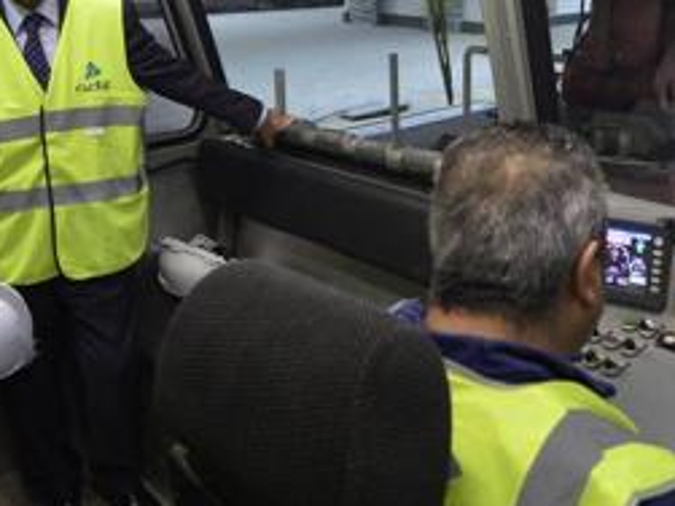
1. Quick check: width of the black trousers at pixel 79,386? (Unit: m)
Probably around 0.37 m.
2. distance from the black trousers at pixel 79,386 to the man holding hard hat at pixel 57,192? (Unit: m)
It comes to 0.70 m.
